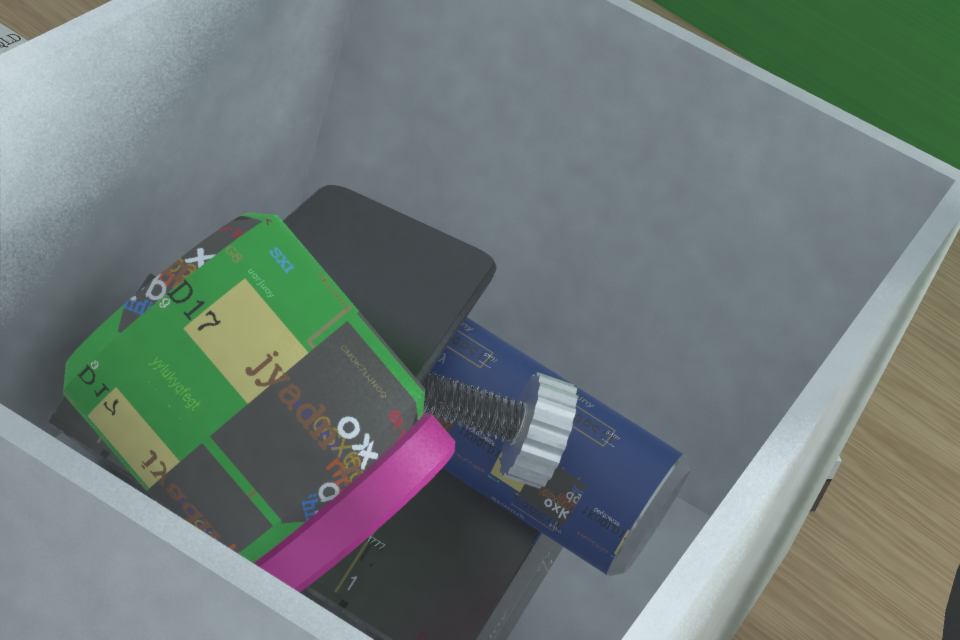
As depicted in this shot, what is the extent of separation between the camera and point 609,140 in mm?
836

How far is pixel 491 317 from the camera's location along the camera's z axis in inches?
35.90

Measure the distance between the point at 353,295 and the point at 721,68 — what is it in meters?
0.222

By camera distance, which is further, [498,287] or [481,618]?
[498,287]

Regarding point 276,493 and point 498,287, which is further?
point 498,287

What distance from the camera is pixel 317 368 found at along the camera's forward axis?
21.01 inches

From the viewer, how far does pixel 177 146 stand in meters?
0.782

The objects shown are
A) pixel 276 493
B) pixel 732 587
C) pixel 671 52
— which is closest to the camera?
pixel 276 493

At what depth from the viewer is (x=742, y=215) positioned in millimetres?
821

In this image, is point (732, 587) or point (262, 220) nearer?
point (262, 220)

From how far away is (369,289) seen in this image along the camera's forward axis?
670 mm

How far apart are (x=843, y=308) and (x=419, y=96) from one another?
0.717 feet

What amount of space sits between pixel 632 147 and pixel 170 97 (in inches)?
8.16

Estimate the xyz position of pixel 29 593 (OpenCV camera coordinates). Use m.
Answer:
(-0.127, 0.077, 0.530)

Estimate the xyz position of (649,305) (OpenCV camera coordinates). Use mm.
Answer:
(78, -7, 865)

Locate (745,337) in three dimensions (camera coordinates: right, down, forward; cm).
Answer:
(12.0, 0.8, 84.8)

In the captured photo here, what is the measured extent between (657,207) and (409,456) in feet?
1.071

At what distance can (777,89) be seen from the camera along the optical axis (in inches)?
30.96

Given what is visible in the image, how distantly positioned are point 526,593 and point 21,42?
0.467 meters

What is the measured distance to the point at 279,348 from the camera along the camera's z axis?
531 mm

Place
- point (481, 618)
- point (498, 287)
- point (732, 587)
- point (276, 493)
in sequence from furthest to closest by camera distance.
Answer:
point (498, 287), point (481, 618), point (732, 587), point (276, 493)

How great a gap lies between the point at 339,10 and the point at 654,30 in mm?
151

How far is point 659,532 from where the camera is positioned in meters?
0.882
